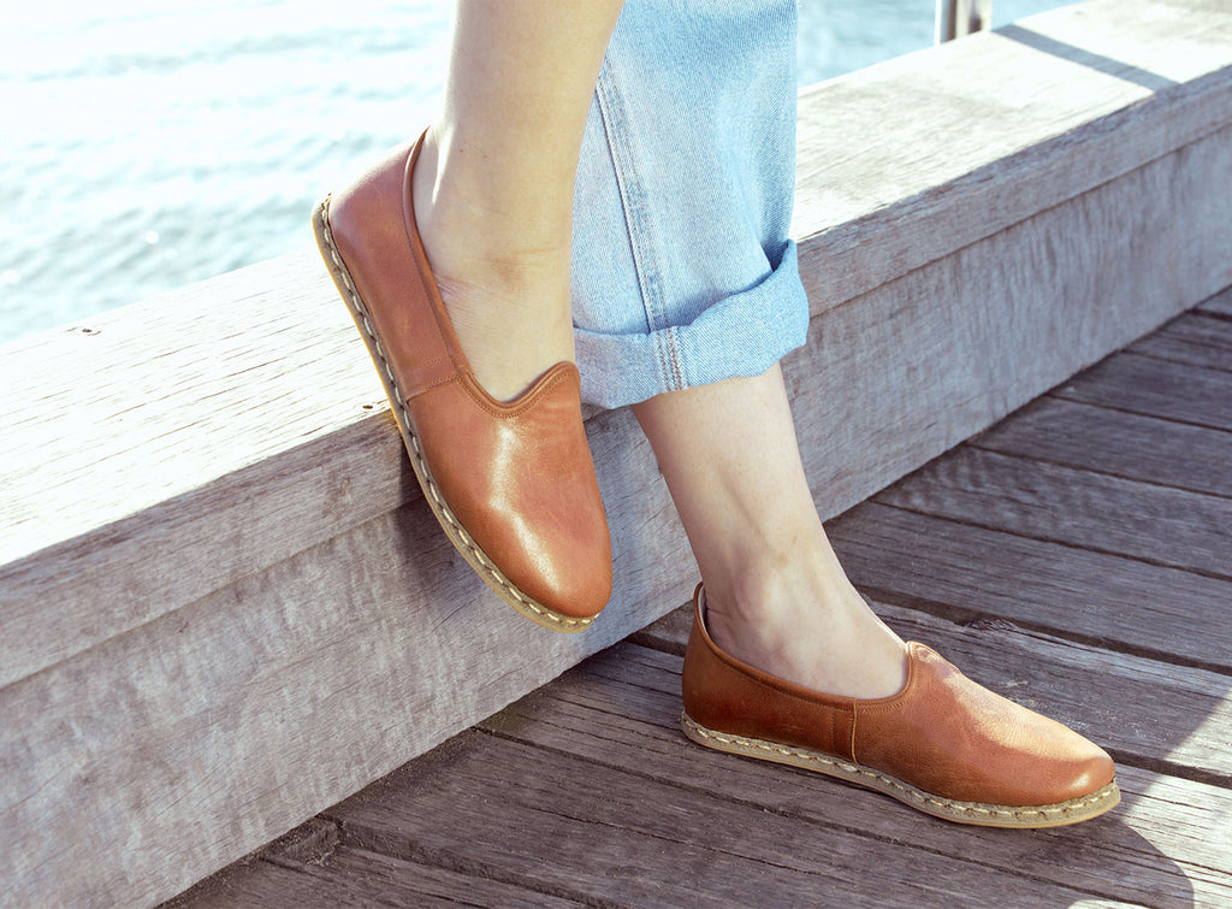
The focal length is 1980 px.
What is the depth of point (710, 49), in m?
1.059
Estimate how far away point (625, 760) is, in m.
1.148
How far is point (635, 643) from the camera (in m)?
1.278
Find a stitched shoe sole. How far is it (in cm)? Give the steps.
Pixel: (906, 791)
Opposite edges: (680, 727), (1109, 809)
Span in pixels = sqrt((1109 - 680)^2 + (809 - 727)^2) = 437 px
True span: about 24.2 cm
Depth = focal length * true span / span in pixels = 1980 * 24.2 / 437 = 109.6 cm
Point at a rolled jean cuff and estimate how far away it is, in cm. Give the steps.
Pixel: (700, 342)
Opposite edges: (581, 387), (806, 302)
Span in pixels = sqrt((806 - 581)^2 + (387 - 302)^2) = 241 px
True span: about 13.0 cm
Depth = focal length * true span / span in pixels = 1980 * 13.0 / 241 = 106.8 cm
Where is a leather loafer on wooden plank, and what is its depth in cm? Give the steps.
Pixel: (461, 426)
Opposite edges: (343, 190), (586, 623)
Span in pixels = sqrt((586 - 343)^2 + (623 - 190)^2) = 497 px
True span: about 25.7 cm
Depth = focal length * true span / span in pixels = 1980 * 25.7 / 497 = 102.4 cm
